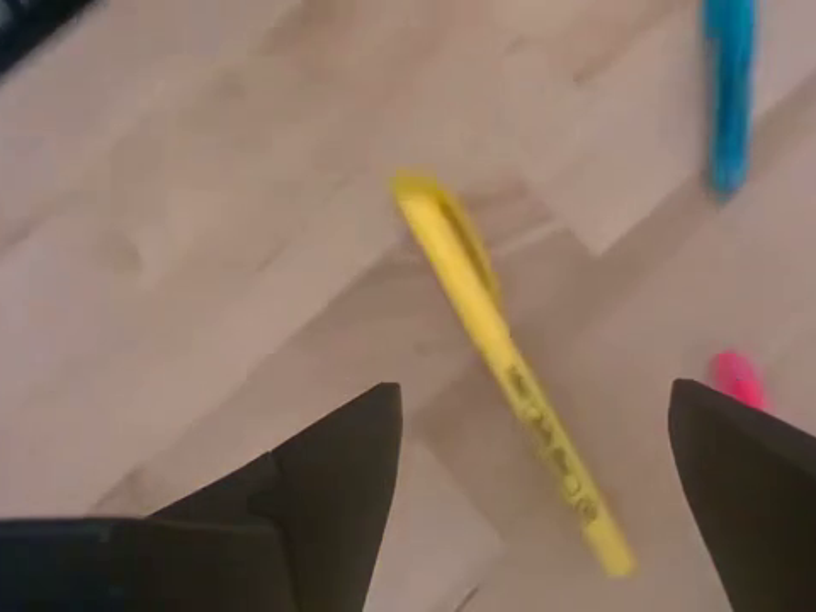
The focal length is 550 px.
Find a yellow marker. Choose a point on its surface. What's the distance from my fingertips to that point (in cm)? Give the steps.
Where the fingertips would meet: at (539, 403), depth ~ 10.9 cm
Yellow marker: at (505, 381), depth ~ 16.4 cm
Forward = object depth - fingertip depth = 16.4 - 10.9 = 5.5 cm
Right of the fingertips ~ -0.5 cm
Down from the fingertips ~ 0.3 cm
Total distance = sqrt(forward**2 + right**2 + down**2) = sqrt(5.5**2 + (-0.5)**2 + 0.3**2) = 5.5 cm
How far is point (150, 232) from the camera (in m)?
0.185
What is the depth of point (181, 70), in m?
0.194
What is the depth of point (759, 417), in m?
0.086
